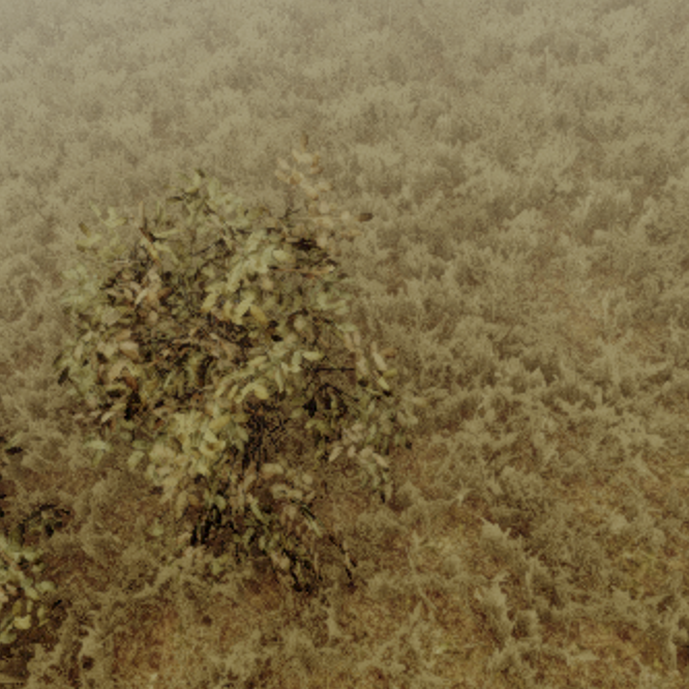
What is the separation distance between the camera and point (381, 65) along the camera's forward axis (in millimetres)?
7123

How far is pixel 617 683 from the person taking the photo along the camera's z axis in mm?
4369

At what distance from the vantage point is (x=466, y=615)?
4593mm

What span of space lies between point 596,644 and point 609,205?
3.53 m

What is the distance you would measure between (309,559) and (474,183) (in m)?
3.75

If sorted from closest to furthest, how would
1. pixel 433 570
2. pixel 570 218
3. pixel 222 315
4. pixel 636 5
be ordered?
pixel 222 315 → pixel 433 570 → pixel 570 218 → pixel 636 5

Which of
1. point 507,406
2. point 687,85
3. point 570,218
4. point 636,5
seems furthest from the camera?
point 636,5

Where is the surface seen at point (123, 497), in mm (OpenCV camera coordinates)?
(-1781, 1207, 5152)

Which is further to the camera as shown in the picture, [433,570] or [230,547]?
[433,570]

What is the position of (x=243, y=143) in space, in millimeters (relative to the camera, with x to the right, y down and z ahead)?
(-1059, -2073, 6566)

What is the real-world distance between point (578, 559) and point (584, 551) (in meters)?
0.16

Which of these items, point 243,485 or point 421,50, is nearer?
point 243,485

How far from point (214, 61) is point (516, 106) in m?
3.94

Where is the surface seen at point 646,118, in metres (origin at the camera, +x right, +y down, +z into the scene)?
(2.71, -2.12, 6.58)

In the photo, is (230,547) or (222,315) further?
(230,547)

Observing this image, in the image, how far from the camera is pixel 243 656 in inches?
161

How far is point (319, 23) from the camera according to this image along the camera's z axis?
8192 millimetres

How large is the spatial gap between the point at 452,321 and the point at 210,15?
19.6ft

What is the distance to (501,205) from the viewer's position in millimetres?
6354

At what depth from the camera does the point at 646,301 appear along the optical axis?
5.58 meters

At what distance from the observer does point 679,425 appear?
4.85 meters

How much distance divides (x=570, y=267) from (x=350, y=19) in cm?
439

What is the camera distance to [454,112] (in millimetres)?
6934
